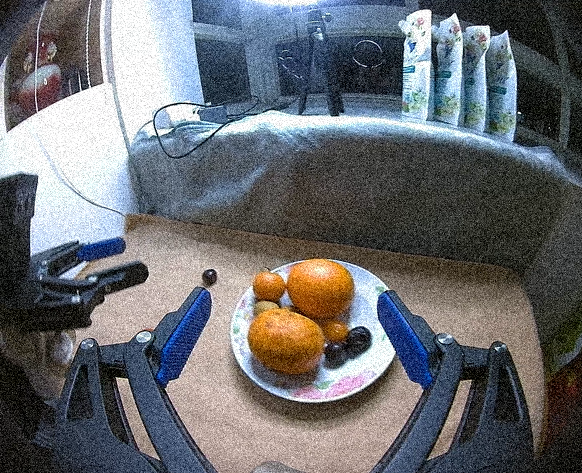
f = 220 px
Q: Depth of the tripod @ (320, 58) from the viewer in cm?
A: Somewhere near 28.1cm.
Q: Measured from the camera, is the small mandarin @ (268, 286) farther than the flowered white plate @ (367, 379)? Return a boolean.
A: true
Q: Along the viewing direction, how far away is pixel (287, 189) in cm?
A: Roughly 29.3cm from the viewpoint.
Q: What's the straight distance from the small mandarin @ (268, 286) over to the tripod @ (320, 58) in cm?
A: My estimate is 34.5cm.
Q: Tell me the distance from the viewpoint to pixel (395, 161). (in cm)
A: 23.0cm or so.
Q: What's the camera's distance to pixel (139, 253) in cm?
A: Approximately 38.8cm.
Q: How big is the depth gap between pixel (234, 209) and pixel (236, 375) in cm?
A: Pixel (234, 209) is 14.2cm farther back.
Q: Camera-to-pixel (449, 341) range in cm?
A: Roughly 6.4cm.
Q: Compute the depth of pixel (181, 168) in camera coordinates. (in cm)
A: 35.5cm from the camera.
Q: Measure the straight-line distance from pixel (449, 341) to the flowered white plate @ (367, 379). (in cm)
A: Just about 12.6cm.
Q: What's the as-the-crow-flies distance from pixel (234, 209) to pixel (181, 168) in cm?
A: Roughly 13.5cm in a straight line.
